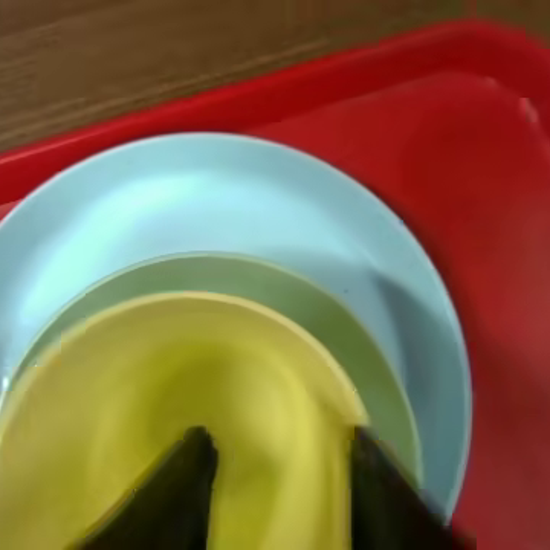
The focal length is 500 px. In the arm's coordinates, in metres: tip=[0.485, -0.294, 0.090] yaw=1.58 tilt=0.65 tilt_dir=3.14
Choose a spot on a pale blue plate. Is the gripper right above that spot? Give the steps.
Pale blue plate: pixel (205, 199)
Going straight down, the gripper lands at: (277, 414)
Error right in the picture ≈ -0.027 m
Error up in the picture ≈ 0.077 m
Picture right, in the arm's axes = (cos(yaw), sin(yaw)) = (cos(1.58), sin(1.58)) = (-0.009, 1.000)
Picture up, in the arm's axes = (-sin(yaw), cos(yaw)) = (-1.000, -0.009)
Move = error right · picture right + error up · picture up = -0.027 · (-0.009, 1.000) + 0.077 · (-1.000, -0.009) = (-0.077, -0.028) m
Target = tip + move = (0.485, -0.294) + (-0.077, -0.028) = (0.408, -0.322) m
Length of the move = √((-0.077)² + (-0.028)²) = 0.082 m
Lined up (within 0.02 m)? 0.082 ≥ 0.02, so no
